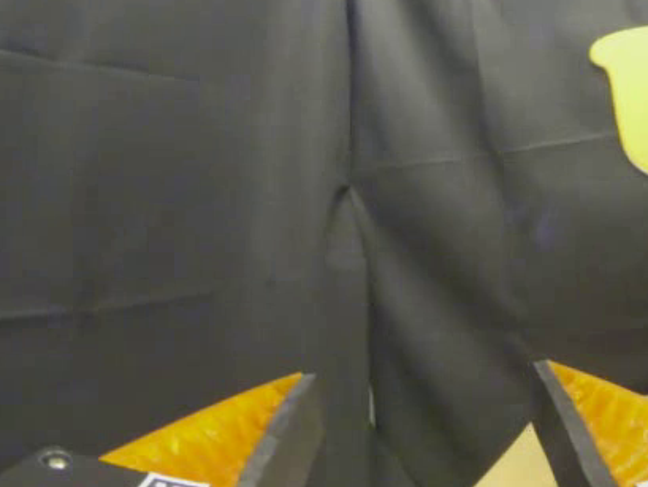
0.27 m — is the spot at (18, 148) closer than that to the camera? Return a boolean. False
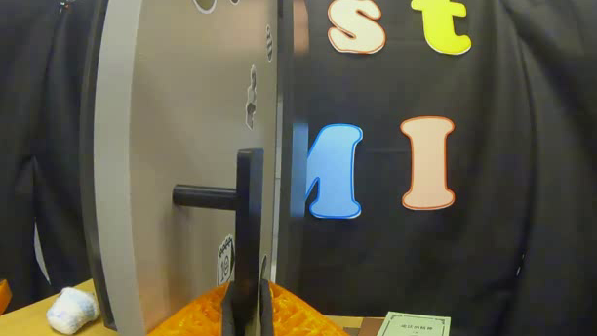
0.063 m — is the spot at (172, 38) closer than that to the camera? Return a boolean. False
